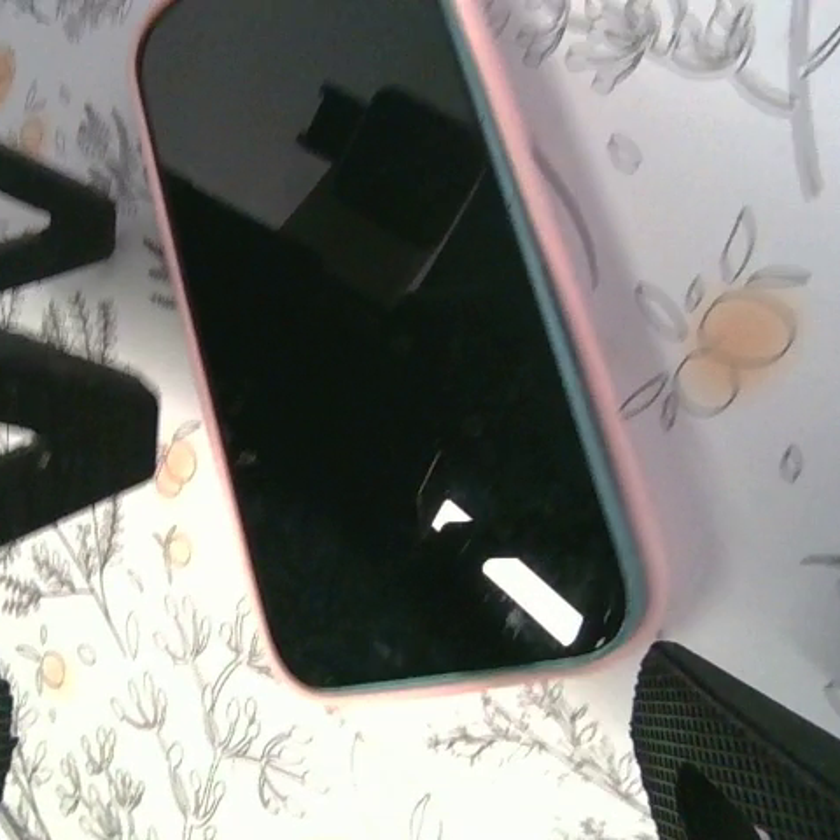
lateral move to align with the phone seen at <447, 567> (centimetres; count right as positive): 2.0
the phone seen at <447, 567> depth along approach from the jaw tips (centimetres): 3.5
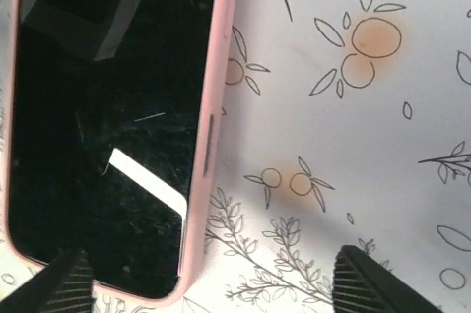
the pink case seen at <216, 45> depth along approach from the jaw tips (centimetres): 4.5
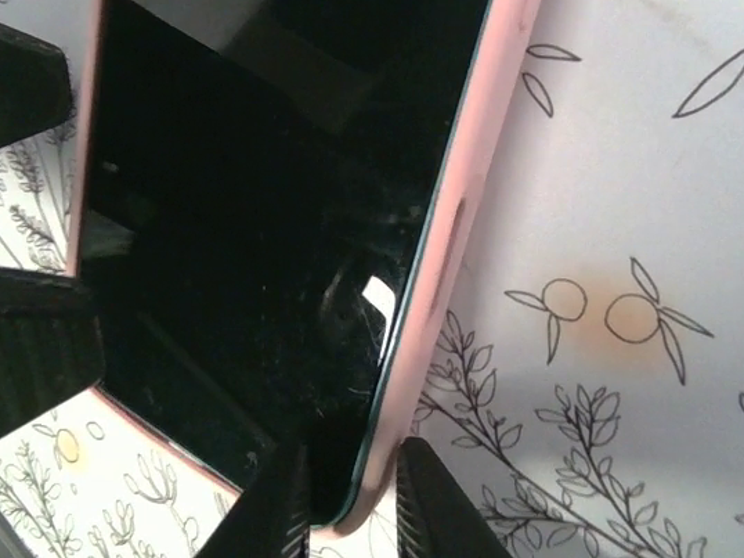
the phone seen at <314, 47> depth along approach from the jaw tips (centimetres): 1.6
